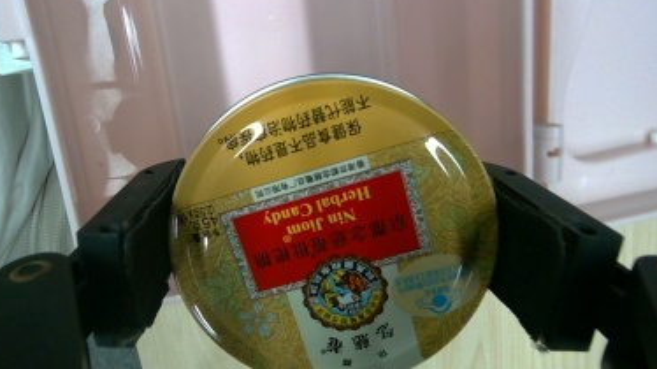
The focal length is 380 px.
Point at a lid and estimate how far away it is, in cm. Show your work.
Location: (334, 232)
Edge pixels: (174, 220), (496, 220)
Size in the image = 496 - 174 = 322 px
Physical size: about 5.9 cm
Depth = focal length * physical size / size in the image = 380 * 5.9 / 322 = 7.0 cm
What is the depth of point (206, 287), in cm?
7.3
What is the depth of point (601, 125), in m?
0.165
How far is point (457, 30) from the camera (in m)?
0.240
